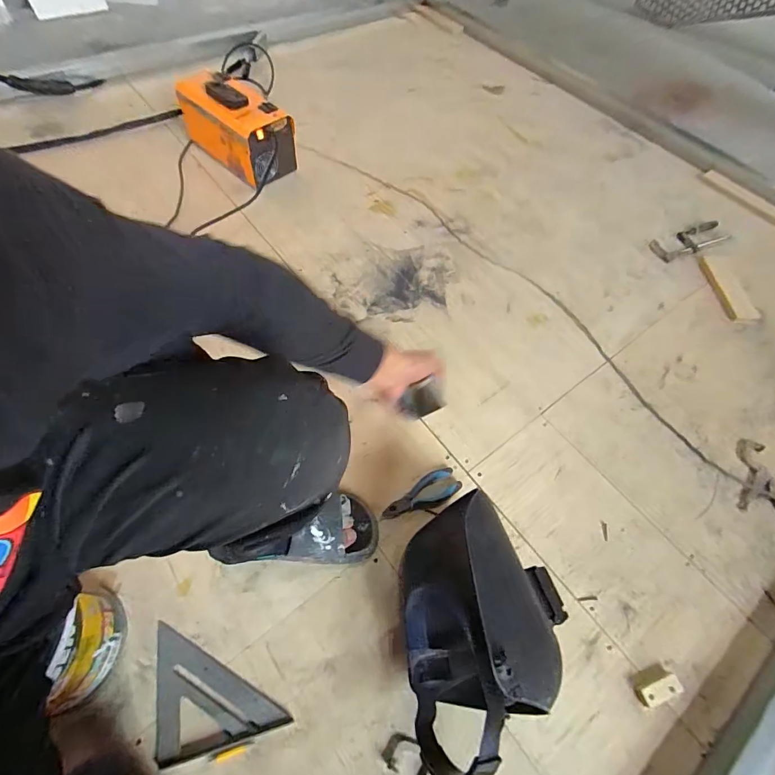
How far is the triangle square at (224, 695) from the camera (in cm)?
59.0
